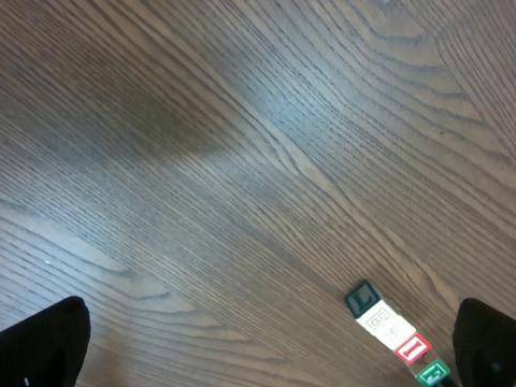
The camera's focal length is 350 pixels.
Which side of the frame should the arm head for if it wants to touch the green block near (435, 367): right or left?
Right.

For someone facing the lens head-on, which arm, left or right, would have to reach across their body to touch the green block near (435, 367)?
Right.

